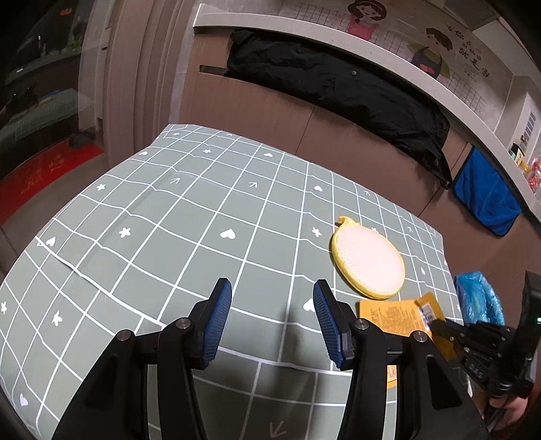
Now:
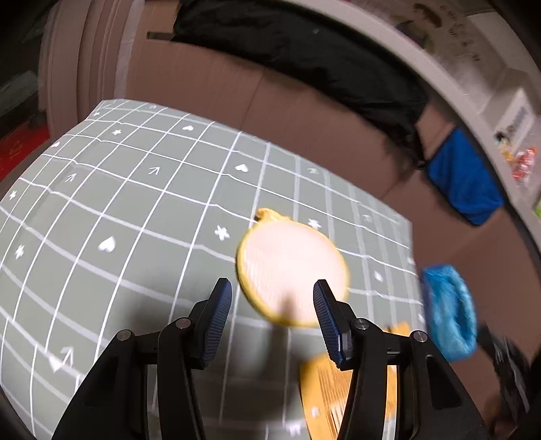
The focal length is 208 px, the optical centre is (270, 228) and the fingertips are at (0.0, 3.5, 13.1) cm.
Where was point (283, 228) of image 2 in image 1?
[358, 230]
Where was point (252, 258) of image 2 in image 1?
[344, 247]
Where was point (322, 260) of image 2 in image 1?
[387, 253]
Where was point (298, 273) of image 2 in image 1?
[374, 261]
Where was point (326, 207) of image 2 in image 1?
[381, 220]
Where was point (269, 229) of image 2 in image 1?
[350, 230]
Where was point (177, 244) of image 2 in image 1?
[287, 237]
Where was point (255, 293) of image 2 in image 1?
[350, 271]
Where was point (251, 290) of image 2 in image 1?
[347, 270]
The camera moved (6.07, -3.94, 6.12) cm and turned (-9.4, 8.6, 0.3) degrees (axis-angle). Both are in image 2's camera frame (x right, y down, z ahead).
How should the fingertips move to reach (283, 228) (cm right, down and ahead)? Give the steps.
In image 1: (358, 230)
Lens distortion: too large to triangulate
Depth ≈ 19.4 cm
Right of the camera = (x - centre x) × depth / focal length = (283 - 270) × 19.4 / 208 = 1.2 cm
Down from the camera = (y - centre y) × depth / focal length = (228 - 228) × 19.4 / 208 = 0.0 cm
Offset = (right, down, depth) - fingertips = (1.2, 0.0, 19.4) - (0.0, 3.5, 13.1) = (1.2, -3.5, 6.3) cm
Between the fingers? no
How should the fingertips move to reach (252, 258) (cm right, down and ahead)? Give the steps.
In image 1: (344, 247)
Lens distortion: too large to triangulate
Depth ≈ 16.4 cm
Right of the camera = (x - centre x) × depth / focal length = (252 - 270) × 16.4 / 208 = -1.4 cm
Down from the camera = (y - centre y) × depth / focal length = (258 - 228) × 16.4 / 208 = 2.4 cm
Offset = (right, down, depth) - fingertips = (-1.4, 2.4, 16.4) - (0.0, 3.5, 13.1) = (-1.4, -1.1, 3.3) cm
Between the fingers? no
